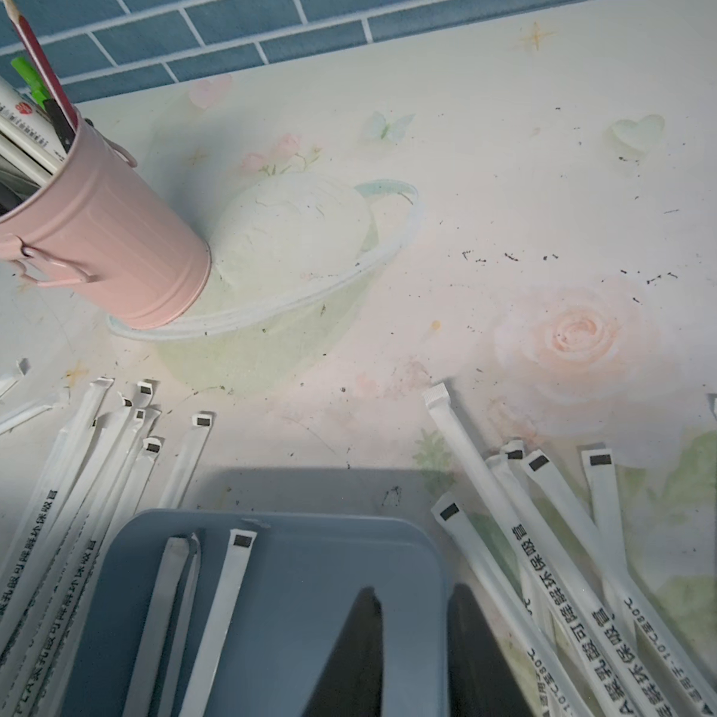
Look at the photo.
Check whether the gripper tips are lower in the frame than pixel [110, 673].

No.

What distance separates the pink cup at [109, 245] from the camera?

The camera is separated from the pink cup at [109, 245] by 27.0 cm.

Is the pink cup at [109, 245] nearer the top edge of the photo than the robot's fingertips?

Yes.

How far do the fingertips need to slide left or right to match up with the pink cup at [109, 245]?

The TCP must translate sideways to align with the pink cup at [109, 245], by 19.9 cm left.

